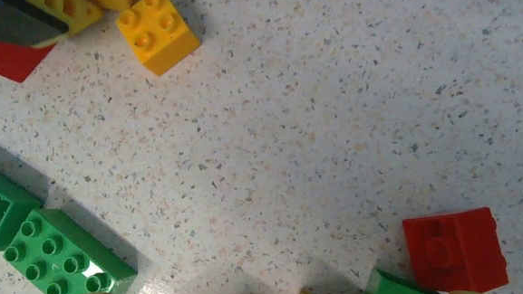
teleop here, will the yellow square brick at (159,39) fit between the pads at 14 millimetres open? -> No
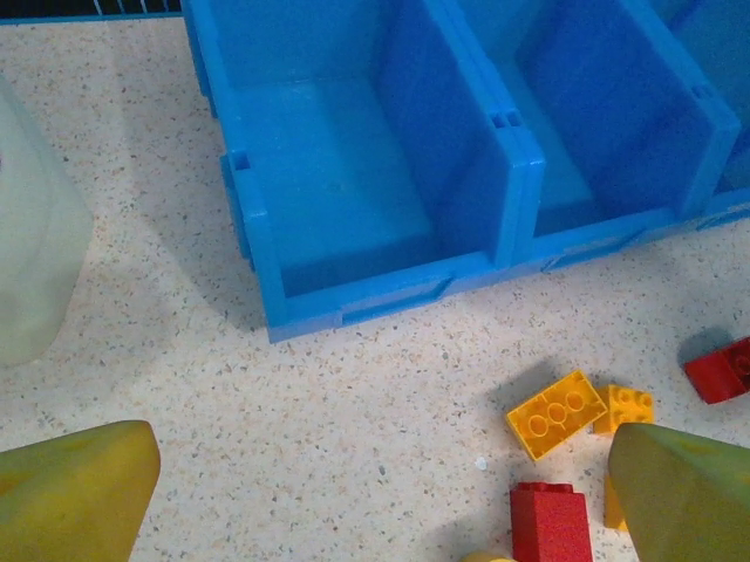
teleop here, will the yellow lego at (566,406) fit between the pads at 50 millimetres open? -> Yes
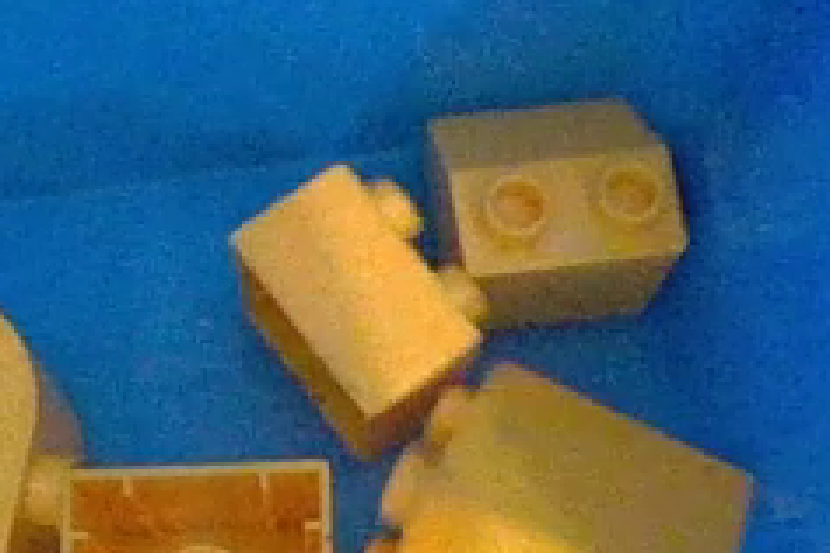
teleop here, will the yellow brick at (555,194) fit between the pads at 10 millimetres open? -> No
